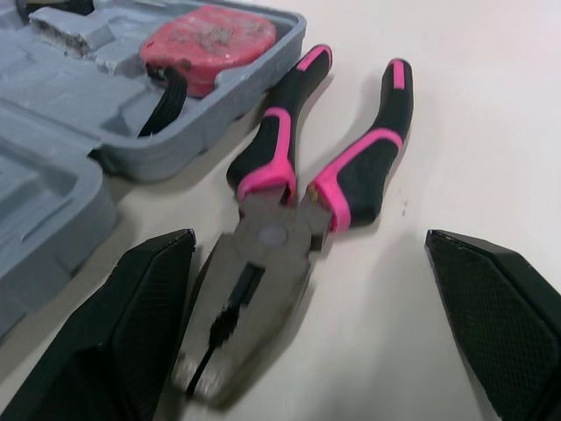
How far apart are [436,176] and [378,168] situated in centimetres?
2.8

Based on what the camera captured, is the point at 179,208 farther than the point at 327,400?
Yes

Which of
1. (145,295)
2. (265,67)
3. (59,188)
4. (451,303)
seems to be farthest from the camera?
(265,67)

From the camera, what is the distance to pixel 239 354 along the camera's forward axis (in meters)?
0.076

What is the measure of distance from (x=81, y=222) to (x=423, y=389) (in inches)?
3.72

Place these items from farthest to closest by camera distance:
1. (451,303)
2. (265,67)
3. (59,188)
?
1. (265,67)
2. (59,188)
3. (451,303)

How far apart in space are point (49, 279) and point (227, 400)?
0.055 meters

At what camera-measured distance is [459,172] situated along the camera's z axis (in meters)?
0.125

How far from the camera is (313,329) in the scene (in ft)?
0.291

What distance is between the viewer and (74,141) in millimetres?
113

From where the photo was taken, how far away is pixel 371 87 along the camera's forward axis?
0.541 ft

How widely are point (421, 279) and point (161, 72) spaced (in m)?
0.130

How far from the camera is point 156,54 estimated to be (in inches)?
5.90

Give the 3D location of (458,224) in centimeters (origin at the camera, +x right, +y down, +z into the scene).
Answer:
(5.7, 0.4, 10.9)

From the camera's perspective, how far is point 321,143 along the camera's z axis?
13.9 cm

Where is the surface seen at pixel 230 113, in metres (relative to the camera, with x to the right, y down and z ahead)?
(-0.019, -0.039, 0.135)

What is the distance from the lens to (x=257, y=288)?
0.085 metres

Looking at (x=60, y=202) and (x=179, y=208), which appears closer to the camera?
(x=60, y=202)

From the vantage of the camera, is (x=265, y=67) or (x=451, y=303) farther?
(x=265, y=67)

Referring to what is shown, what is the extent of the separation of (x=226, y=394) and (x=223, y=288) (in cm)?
2.3

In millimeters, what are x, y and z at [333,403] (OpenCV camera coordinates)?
(12, 43, 77)

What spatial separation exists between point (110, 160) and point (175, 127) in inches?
0.99

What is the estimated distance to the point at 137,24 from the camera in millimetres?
202
